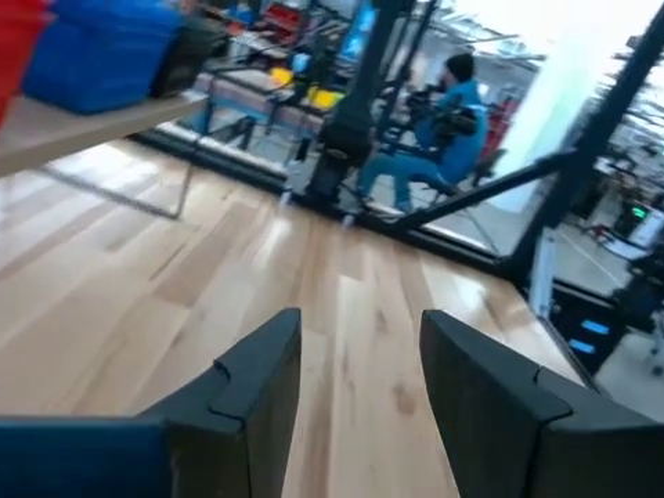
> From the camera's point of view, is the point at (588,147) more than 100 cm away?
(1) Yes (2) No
(2)
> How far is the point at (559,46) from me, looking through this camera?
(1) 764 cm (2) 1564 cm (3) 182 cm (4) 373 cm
(4)
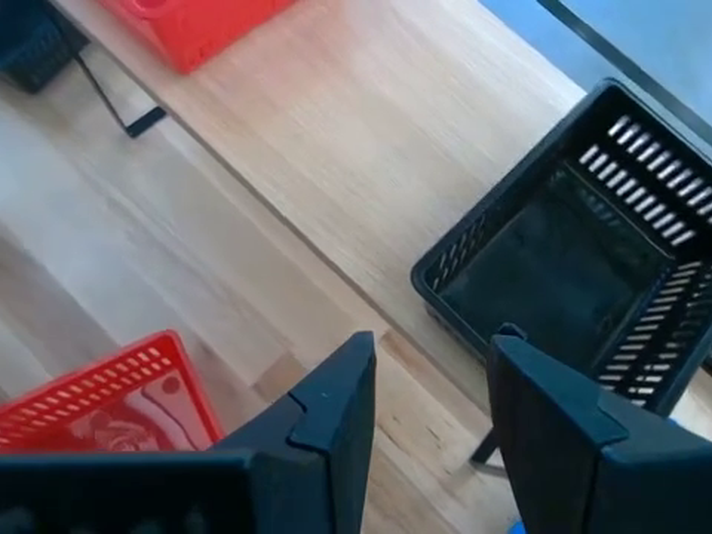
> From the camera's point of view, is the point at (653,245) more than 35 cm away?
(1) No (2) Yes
(1)
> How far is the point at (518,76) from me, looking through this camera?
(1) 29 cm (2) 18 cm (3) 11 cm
(1)
